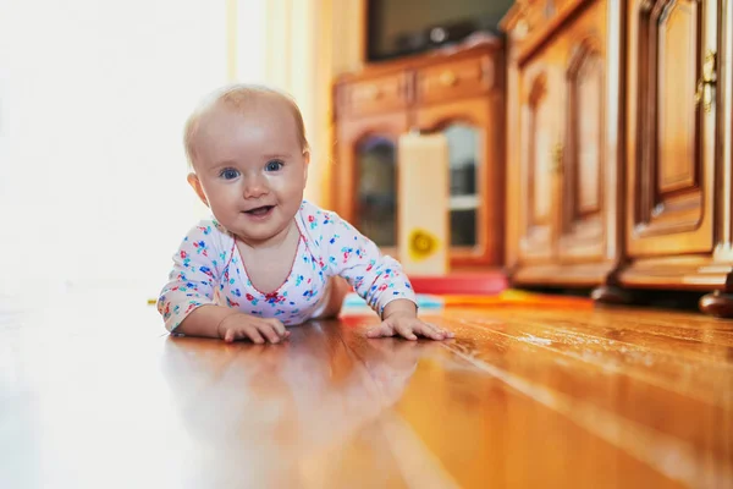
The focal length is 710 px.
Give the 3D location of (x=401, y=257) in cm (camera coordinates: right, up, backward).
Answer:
(11, -4, -232)

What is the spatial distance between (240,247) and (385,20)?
2302mm

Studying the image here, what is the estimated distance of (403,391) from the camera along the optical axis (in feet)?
1.66

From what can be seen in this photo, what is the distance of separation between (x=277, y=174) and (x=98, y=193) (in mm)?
1526

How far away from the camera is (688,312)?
135 centimetres

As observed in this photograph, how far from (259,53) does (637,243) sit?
1.91m

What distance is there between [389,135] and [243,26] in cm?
74

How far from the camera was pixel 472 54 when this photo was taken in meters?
2.51

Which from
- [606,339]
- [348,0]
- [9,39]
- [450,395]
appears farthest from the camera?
[348,0]

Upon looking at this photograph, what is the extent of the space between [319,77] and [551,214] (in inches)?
57.7

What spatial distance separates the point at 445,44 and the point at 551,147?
108 cm

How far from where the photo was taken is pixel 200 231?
1059mm

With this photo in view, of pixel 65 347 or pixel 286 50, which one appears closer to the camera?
pixel 65 347

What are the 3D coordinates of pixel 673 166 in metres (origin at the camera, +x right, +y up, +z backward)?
(0.56, 0.14, -1.30)

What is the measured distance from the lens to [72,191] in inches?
86.5

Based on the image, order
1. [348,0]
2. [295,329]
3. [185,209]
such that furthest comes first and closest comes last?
[348,0], [185,209], [295,329]

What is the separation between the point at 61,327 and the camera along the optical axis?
1.15m

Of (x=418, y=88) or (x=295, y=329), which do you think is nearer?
(x=295, y=329)

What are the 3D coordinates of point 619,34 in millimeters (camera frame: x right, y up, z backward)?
(538, 445, -1510)

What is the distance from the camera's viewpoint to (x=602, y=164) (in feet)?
5.35

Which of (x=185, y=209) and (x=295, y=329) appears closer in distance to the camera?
(x=295, y=329)

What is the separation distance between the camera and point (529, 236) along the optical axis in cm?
214

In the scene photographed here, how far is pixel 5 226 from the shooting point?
1957mm
